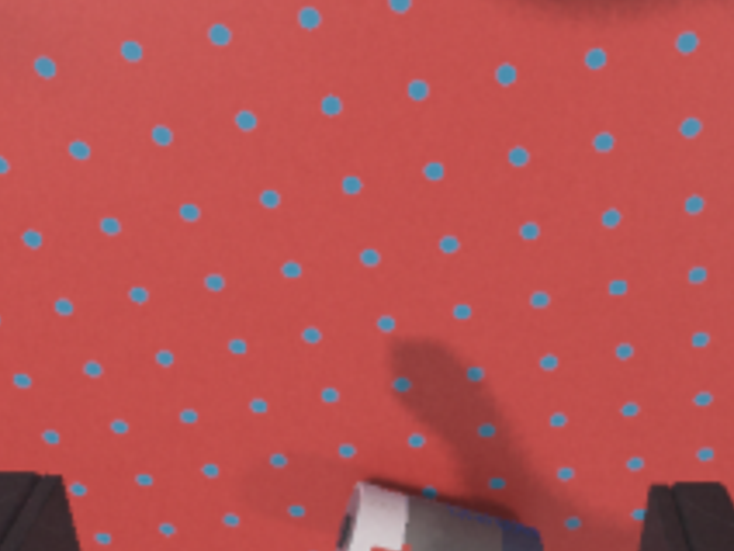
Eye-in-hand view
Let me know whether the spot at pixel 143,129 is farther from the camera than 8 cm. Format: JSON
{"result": true}
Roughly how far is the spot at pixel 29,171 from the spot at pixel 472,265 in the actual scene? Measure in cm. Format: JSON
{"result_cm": 10.0}
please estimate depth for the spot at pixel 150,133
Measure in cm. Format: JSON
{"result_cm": 19.0}
